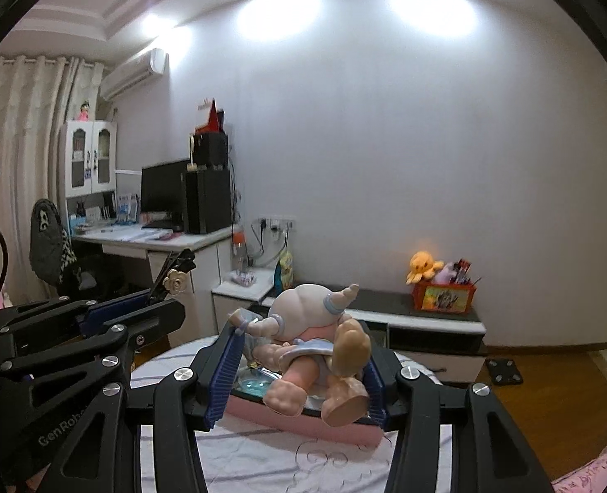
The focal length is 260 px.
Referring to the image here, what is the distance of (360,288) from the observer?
56.96 inches

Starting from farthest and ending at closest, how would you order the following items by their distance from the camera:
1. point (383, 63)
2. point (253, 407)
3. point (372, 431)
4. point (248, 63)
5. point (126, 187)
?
point (126, 187), point (248, 63), point (383, 63), point (253, 407), point (372, 431)

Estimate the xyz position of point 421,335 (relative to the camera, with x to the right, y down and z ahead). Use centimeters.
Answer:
(55.2, 40.3, 104.4)

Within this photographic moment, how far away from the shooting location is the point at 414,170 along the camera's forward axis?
1229 mm

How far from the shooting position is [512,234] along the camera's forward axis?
3.680ft

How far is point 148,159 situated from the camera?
1698 mm

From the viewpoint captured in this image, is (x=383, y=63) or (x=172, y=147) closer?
(x=383, y=63)

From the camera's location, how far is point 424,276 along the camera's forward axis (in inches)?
45.36

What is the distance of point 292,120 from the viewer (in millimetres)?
1348

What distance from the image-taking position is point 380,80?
3.806ft

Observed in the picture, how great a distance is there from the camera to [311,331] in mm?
104

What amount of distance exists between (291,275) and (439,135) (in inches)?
45.56

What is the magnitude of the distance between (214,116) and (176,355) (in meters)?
1.275

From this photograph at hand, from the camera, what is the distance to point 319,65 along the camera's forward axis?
1.226 meters

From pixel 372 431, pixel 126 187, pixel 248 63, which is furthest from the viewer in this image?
pixel 126 187

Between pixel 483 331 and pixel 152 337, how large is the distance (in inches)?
51.49

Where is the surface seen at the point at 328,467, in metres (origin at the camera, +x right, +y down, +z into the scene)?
(0.031, 0.250, 0.208)

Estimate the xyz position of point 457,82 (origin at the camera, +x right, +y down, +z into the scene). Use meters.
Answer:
(0.877, -0.947, 1.030)

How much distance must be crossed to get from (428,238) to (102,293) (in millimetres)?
2150

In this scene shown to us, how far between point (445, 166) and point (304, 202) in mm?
819

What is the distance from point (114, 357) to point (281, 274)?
130.4 centimetres

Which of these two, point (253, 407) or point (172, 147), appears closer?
point (253, 407)

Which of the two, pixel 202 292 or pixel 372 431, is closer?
pixel 372 431
